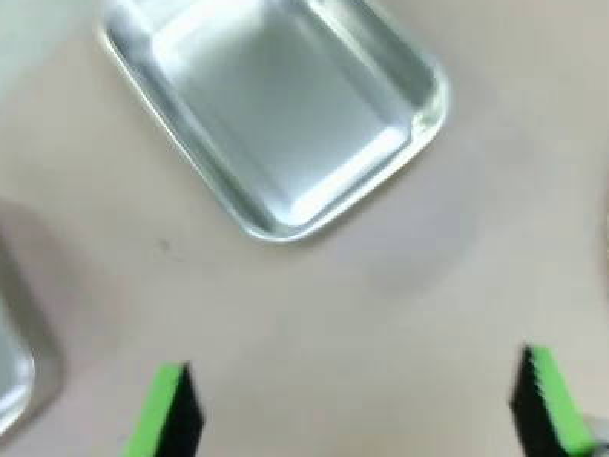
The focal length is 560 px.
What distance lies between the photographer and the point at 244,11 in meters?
0.338

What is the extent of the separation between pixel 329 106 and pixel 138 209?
0.132 metres

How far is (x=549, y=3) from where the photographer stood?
1.057 ft

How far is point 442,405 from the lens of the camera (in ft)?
0.982

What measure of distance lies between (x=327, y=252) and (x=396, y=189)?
5.4 cm

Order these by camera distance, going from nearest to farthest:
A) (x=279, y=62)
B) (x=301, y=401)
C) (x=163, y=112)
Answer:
(x=163, y=112)
(x=301, y=401)
(x=279, y=62)

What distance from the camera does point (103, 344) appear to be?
325mm

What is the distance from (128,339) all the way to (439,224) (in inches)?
7.79

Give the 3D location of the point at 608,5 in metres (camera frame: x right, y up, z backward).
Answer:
(0.206, 0.151, -0.317)

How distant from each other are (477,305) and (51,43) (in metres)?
1.444

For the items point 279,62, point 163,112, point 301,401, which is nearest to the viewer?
point 163,112

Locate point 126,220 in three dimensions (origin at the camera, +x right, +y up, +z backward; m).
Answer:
(-0.110, 0.005, -0.333)

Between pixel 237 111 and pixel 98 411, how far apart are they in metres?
0.205

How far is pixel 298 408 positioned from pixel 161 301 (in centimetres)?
10.3

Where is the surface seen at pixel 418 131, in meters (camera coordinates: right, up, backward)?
(0.064, 0.055, -0.306)

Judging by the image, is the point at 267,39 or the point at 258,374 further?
the point at 267,39

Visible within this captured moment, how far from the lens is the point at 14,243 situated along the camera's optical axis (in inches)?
13.32

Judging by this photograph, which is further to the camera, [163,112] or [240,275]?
[240,275]

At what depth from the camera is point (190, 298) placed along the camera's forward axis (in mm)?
323

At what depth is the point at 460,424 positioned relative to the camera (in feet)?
0.973

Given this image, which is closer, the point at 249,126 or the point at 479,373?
the point at 479,373

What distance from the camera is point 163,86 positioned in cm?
33.1

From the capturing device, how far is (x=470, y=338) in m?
0.302
